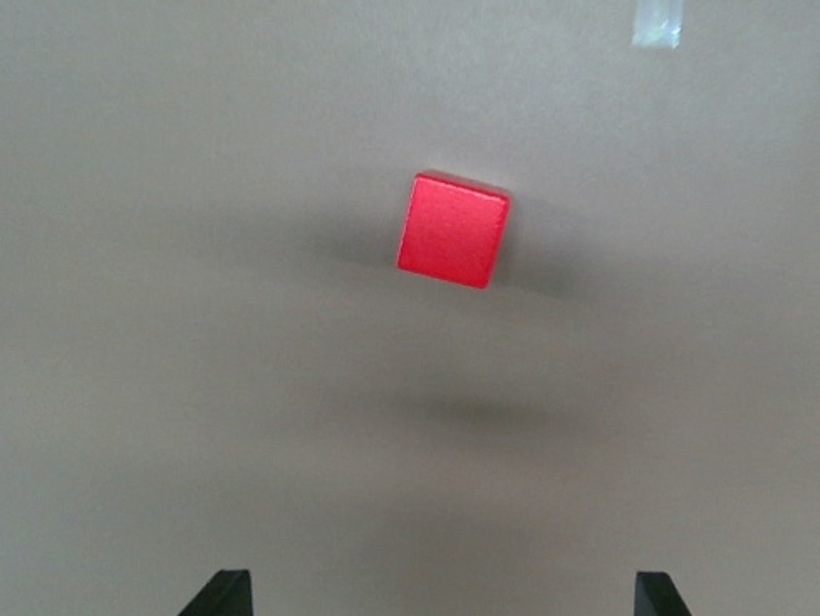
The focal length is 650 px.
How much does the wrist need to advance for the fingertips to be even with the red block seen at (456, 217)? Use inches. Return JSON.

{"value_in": 6.6}

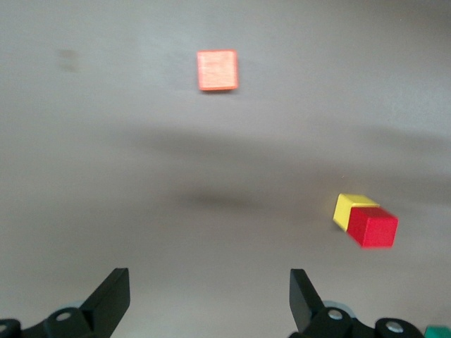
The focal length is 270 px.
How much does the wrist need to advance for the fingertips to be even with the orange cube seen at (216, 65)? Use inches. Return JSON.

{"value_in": 8.3}

